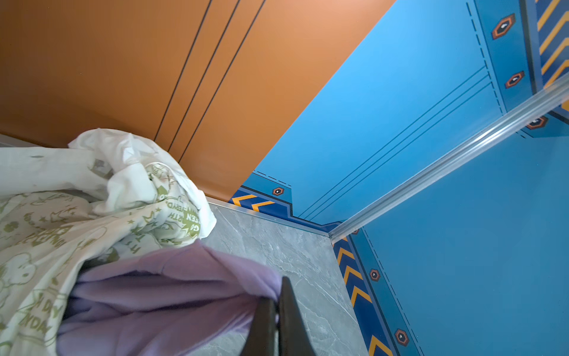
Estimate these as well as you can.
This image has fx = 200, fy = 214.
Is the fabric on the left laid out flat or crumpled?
It is crumpled, lying in loose folds.
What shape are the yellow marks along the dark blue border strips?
They are V-shaped, like chevrons or arrowheads.
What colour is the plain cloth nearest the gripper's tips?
Light purple
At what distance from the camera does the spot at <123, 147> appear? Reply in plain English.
The depth is 11.0 inches.
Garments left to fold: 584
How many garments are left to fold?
584 garments
